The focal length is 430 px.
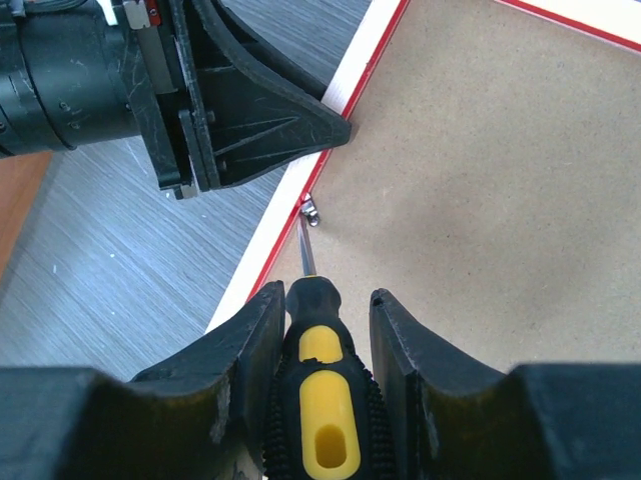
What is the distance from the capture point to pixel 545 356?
20.9 centimetres

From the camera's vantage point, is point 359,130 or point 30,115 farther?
point 359,130

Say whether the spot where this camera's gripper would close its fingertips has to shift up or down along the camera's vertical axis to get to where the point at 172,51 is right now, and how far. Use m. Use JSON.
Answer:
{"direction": "up", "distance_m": 0.092}

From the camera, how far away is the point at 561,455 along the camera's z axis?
32 millimetres

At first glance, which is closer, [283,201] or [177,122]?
[177,122]

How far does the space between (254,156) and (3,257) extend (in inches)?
11.97

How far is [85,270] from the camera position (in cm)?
35.7

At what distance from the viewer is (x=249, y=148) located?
0.221 meters

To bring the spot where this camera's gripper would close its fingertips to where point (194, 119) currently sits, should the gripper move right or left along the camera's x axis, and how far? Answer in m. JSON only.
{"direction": "left", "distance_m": 0.055}

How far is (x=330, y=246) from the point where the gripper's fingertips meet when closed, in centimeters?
10.8

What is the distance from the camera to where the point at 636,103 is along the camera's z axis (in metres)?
0.191

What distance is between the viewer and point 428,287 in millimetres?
232

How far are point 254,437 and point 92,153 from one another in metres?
0.327

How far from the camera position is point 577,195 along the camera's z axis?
0.202 m

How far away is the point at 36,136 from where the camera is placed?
0.581ft

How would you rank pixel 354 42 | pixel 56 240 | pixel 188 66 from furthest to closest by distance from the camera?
pixel 56 240
pixel 354 42
pixel 188 66

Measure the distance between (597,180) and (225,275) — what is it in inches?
8.88

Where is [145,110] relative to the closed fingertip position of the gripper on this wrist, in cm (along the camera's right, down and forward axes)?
(-7.1, -7.1, 2.3)

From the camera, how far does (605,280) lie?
19.7 centimetres

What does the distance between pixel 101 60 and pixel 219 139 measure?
0.185ft

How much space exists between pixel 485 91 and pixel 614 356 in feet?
0.470

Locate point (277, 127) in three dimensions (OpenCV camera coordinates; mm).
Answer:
(-21, -56, 216)

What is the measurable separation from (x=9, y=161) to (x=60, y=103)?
0.744ft

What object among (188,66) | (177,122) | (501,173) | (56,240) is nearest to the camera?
(188,66)

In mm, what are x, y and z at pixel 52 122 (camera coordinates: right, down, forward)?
(-106, -47, 174)

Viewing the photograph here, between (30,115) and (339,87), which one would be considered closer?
(30,115)

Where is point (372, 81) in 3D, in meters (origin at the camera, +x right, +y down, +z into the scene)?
(0.029, -0.089, 0.244)
